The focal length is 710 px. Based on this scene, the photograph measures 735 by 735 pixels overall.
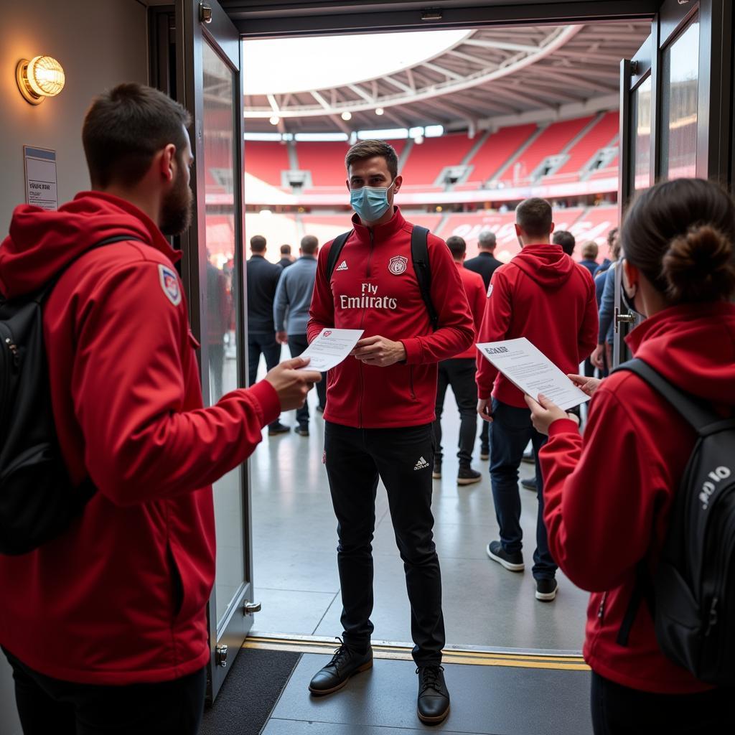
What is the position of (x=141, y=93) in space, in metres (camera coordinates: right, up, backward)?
(-0.42, 0.51, -1.31)

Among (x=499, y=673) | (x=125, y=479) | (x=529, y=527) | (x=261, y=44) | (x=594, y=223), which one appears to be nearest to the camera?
(x=125, y=479)

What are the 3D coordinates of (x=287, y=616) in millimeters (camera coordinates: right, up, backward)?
(-370, -1150, -3266)

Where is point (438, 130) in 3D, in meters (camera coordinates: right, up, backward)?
(2.72, 9.11, -27.20)

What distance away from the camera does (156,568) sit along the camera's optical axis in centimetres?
122

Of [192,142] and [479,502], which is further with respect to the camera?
[479,502]

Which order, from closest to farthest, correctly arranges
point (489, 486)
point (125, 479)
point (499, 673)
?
1. point (125, 479)
2. point (499, 673)
3. point (489, 486)

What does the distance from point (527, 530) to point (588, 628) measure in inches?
127

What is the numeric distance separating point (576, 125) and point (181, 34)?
943 inches

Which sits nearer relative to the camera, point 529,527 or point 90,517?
point 90,517

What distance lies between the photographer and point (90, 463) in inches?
43.9

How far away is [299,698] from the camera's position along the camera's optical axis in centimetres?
260

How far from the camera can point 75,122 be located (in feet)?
7.62

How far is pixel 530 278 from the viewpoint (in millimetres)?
3543

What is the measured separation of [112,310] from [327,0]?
2.21 metres

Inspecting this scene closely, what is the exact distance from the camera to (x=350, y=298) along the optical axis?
2564 mm

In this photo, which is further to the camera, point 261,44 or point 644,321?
point 261,44

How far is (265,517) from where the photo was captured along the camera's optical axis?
15.4 ft

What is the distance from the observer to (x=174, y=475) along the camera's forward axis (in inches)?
44.8

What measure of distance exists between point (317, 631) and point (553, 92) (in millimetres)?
22195

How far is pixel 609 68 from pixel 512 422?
58.8 ft

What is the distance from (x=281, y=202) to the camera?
28.1 meters

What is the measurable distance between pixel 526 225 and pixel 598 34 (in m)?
14.3
